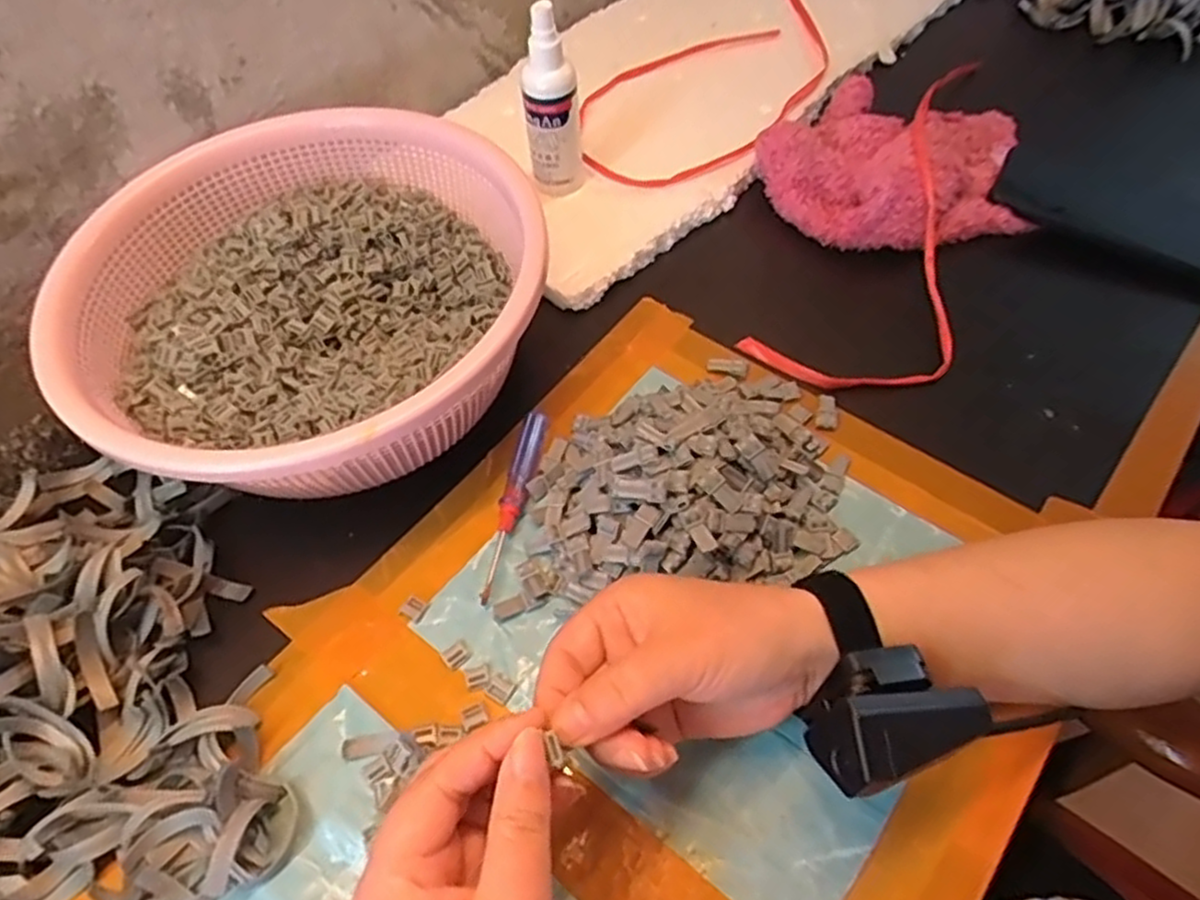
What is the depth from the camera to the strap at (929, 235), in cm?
48.5
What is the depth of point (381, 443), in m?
0.39
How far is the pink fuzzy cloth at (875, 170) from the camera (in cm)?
52.8
